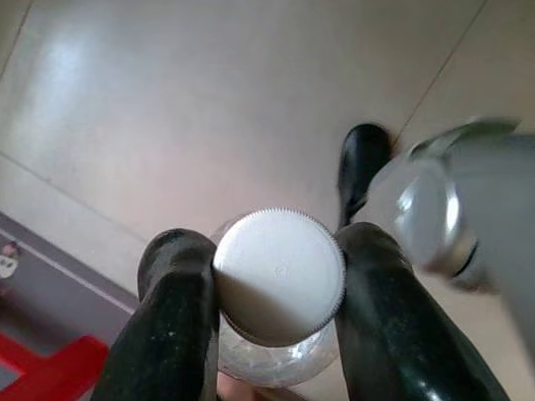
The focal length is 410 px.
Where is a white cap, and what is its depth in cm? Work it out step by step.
Position in the image: (278, 261)
Opposite edges: (264, 210), (297, 342)
Apparent span = sqrt((297 - 264)**2 + (342 - 210)**2) = 136 px
Actual span ~ 2.7 cm
Distance from the camera = focal length * actual span / apparent span = 410 * 2.7 / 136 = 8.1 cm
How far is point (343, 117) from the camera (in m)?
0.596
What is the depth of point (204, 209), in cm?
65.3
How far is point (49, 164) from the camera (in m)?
0.681
